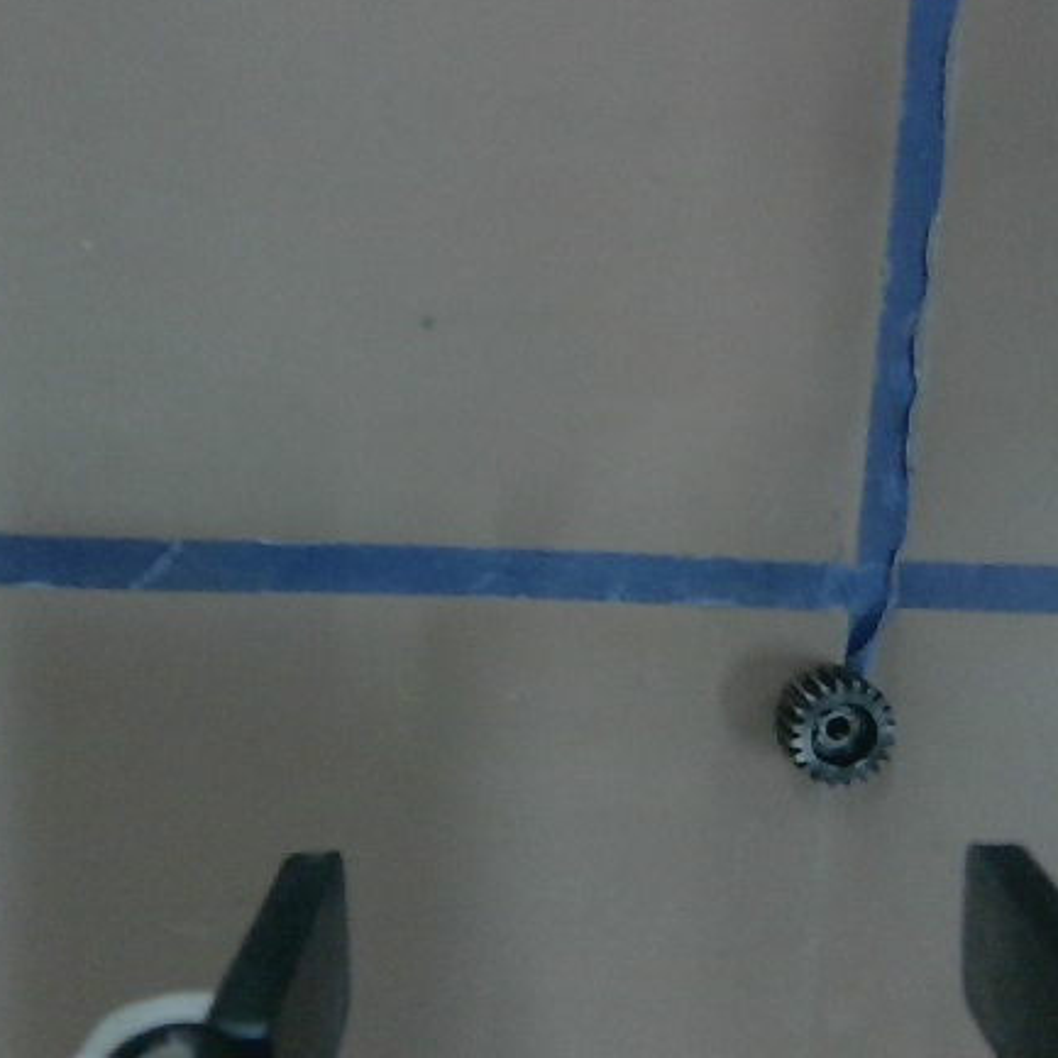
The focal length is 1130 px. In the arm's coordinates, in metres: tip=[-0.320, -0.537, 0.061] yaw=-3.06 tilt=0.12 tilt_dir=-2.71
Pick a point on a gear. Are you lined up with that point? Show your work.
Gear: at (834, 714)
Going straight down, the gripper lands at: (590, 741)
Error right in the image ~ 0.048 m
Error up in the image ~ 0.005 m
Image right, in the arm's axes = (cos(yaw), sin(yaw)) = (cos(-3.06), sin(-3.06)) = (-0.997, -0.082)
Image up, in the arm's axes = (-sin(yaw), cos(yaw)) = (0.082, -0.997)
Move = error right * image right + error up * image up = 0.048 * (-0.997, -0.082) + 0.005 * (0.082, -0.997) = (-0.047, -0.009) m
Goal = tip + move = (-0.320, -0.537) + (-0.047, -0.009) = (-0.367, -0.546) m
Distance to move = sqrt((-0.047)**2 + (-0.009)**2) = 0.048 m
Lined up (within 0.02 m)? 0.048 >= 0.02, so no
